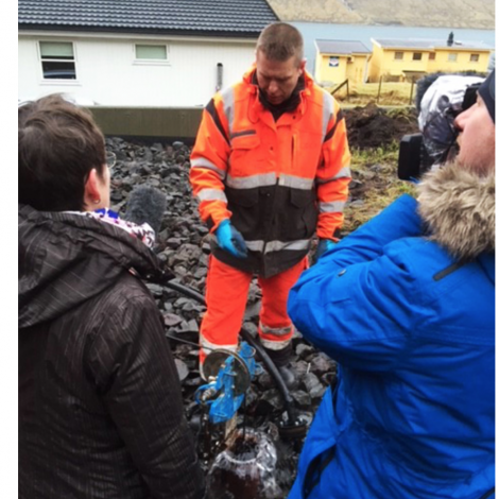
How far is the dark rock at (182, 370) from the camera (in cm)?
346.8
